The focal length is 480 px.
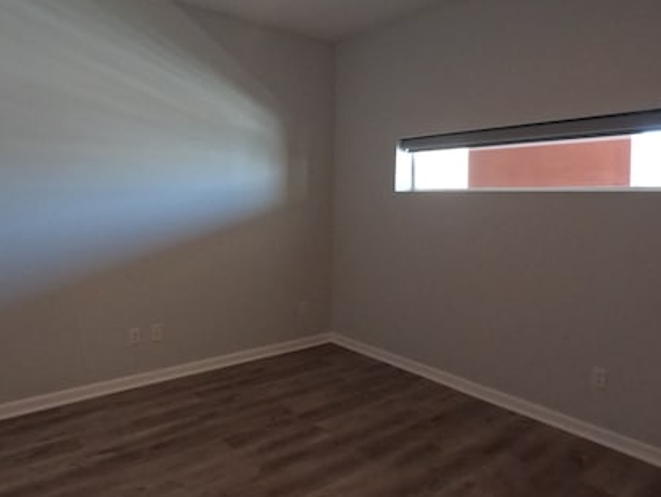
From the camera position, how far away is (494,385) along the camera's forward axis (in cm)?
326

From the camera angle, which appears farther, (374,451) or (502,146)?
(502,146)

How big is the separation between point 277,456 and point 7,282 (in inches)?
72.2

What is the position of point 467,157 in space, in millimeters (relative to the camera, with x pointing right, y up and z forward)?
(952, 651, 3411)

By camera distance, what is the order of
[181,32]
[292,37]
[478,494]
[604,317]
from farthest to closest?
[292,37] > [181,32] > [604,317] > [478,494]

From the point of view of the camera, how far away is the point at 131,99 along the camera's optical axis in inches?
122

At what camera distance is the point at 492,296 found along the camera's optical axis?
10.5 feet

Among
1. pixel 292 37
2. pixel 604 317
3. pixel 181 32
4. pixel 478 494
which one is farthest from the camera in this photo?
pixel 292 37

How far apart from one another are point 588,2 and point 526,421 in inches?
94.0

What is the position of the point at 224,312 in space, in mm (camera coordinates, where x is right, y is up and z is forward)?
(-821, -476, 3719)

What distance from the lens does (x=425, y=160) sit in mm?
3706

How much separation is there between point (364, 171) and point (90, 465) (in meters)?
2.75

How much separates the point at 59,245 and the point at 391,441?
226cm

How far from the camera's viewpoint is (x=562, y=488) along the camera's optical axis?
235 centimetres

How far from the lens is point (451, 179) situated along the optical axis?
11.7 ft

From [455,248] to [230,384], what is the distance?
1.80 meters

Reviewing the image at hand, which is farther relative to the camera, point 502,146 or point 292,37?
point 292,37

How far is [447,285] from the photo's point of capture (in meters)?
3.46

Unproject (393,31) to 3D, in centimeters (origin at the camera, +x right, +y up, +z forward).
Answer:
(49, 171, 367)

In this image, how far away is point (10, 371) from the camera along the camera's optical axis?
282 centimetres

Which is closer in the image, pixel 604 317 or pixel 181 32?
pixel 604 317

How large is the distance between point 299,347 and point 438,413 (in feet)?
4.76

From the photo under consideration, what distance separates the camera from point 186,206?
3.43 meters
